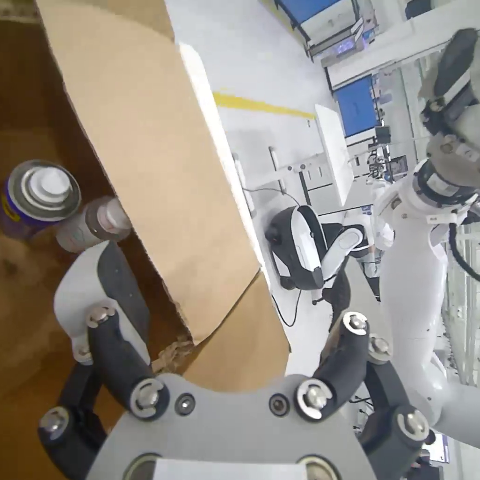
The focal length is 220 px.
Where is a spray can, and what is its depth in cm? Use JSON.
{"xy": [41, 194], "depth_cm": 14.0}
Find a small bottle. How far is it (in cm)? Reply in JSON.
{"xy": [103, 220], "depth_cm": 17.1}
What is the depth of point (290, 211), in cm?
179.3
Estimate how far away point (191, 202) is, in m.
0.180
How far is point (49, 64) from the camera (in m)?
0.167
